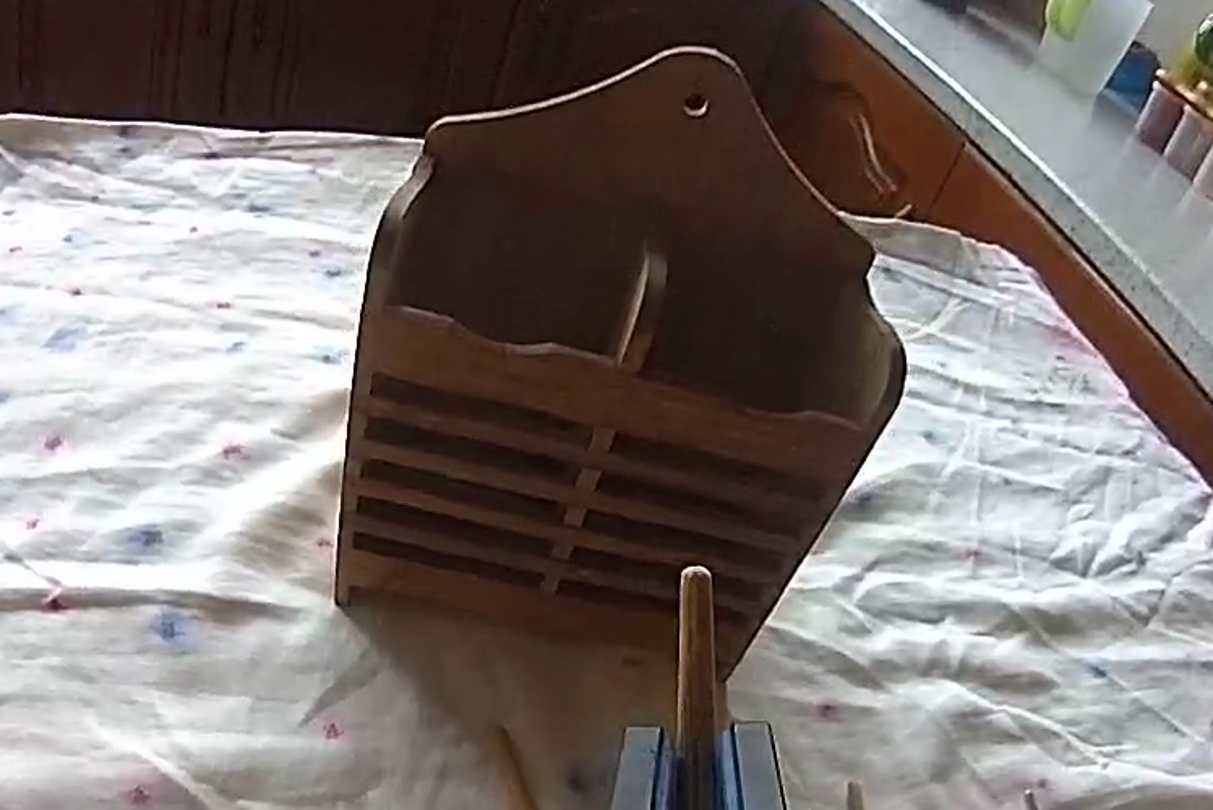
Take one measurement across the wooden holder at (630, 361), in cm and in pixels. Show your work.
Actual size: about 18.6 cm
Edges: (585, 633), (680, 51)
Size in pixels = sqrt((680 - 585)^2 + (633 - 51)^2) = 590 px
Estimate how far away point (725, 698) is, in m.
0.344
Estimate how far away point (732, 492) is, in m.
0.292
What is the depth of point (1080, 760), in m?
0.377
